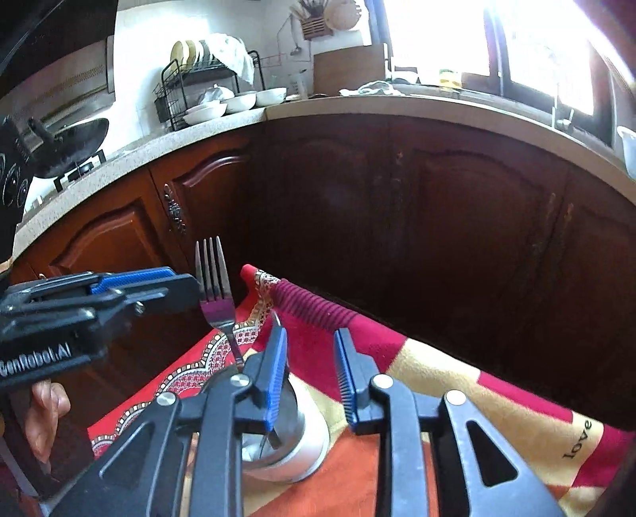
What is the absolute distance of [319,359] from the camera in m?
0.277

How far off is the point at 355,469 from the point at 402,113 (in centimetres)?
59.7

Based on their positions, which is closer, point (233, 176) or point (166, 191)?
point (166, 191)

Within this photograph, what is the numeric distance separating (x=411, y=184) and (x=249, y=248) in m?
0.566

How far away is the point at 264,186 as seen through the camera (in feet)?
2.572

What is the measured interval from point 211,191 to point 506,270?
0.801 meters

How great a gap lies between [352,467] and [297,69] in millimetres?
1357

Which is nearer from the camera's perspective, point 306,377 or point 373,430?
point 373,430

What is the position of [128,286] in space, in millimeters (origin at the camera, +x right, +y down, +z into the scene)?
(-88, 7, 97)

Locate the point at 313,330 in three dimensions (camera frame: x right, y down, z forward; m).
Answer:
(0.009, 0.072, 0.297)

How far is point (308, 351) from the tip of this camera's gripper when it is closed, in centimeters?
17.1

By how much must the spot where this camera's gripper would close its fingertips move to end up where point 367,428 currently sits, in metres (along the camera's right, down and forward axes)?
(0.019, 0.014, -0.063)

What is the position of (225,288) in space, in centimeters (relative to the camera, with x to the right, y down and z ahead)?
(-5.4, 1.1, 15.4)

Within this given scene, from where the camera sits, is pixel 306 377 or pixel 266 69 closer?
pixel 306 377

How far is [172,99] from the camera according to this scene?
0.757 meters

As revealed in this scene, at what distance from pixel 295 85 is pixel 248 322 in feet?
3.590

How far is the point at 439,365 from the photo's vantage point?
215 millimetres

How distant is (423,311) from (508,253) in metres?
0.323

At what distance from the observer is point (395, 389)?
73 millimetres

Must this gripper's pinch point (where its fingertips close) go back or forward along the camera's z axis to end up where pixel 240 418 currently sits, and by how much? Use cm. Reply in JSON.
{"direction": "back", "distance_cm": 6.7}

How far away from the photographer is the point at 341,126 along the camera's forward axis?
52.7cm

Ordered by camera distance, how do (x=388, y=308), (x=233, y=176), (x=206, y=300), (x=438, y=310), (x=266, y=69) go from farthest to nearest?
1. (x=266, y=69)
2. (x=388, y=308)
3. (x=233, y=176)
4. (x=438, y=310)
5. (x=206, y=300)

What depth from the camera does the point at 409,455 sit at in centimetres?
4.6

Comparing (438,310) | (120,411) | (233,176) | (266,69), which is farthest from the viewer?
(266,69)

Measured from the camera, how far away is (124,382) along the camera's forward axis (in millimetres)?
571

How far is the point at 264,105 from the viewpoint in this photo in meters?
0.815

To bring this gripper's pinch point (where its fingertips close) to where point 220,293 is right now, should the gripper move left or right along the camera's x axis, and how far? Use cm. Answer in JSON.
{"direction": "left", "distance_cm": 5.8}
